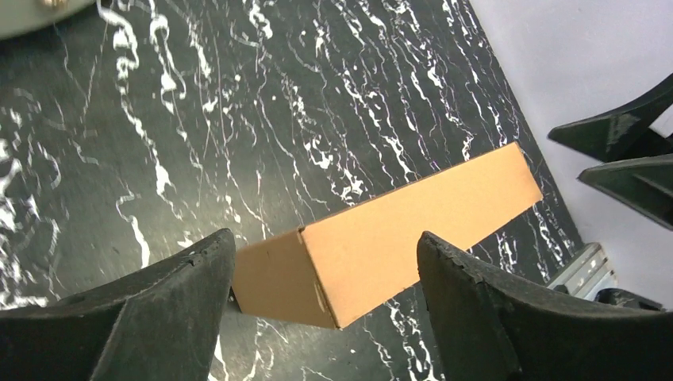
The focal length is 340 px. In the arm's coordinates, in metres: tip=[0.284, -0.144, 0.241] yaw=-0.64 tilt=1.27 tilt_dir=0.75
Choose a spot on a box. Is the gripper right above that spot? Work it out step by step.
Box: pixel (316, 275)
Spot straight below the gripper: (211, 280)
Gap right in the image: about 0.022 m
Gap up in the image: about -0.011 m
Image right, in the arm's axes = (cos(yaw), sin(yaw)) = (cos(-0.64), sin(-0.64)) = (0.802, -0.597)
Image up, in the arm's axes = (-sin(yaw), cos(yaw)) = (0.597, 0.802)
Move = gap right * image right + gap up * image up = 0.022 * (0.802, -0.597) + (-0.011) * (0.597, 0.802) = (0.011, -0.022) m
New position = tip + move = (0.284, -0.144) + (0.011, -0.022) = (0.295, -0.166) m
Distance to move = sqrt(0.011^2 + (-0.022)^2) = 0.025 m
Lined up (within 0.02 m)? 0.025 >= 0.02, so no
